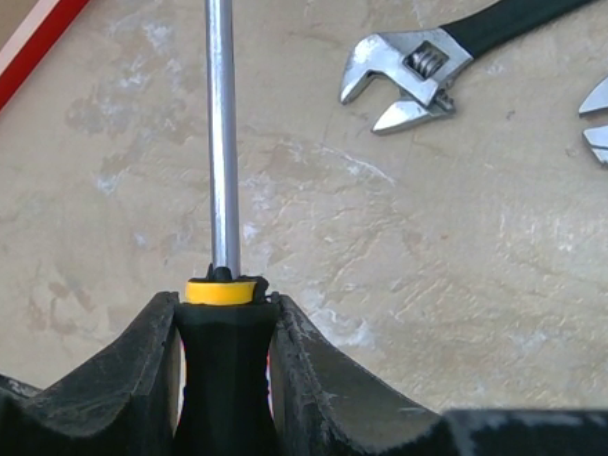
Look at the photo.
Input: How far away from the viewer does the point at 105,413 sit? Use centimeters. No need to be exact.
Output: 7
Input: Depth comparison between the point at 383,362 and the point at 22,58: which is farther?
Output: point at 22,58
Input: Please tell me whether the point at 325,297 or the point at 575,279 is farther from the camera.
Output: point at 325,297
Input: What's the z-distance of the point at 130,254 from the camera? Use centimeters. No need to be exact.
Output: 36
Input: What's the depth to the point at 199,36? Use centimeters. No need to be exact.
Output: 36
